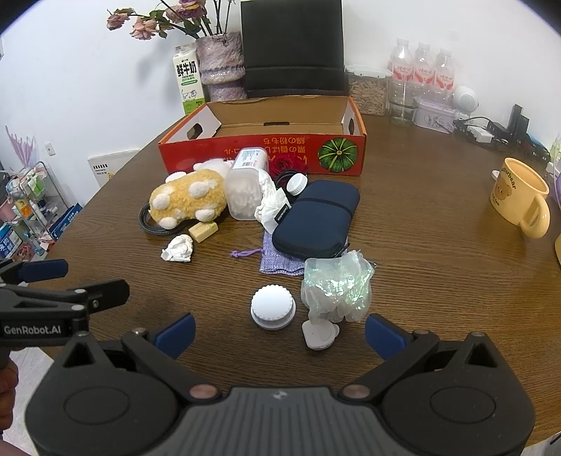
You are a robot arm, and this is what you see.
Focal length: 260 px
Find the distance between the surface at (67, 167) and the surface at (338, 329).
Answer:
About 1.716 m
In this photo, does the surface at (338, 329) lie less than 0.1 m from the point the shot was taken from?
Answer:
No
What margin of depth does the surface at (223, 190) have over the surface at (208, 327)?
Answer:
About 0.064 m
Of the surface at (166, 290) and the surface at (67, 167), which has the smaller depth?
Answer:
The surface at (166, 290)
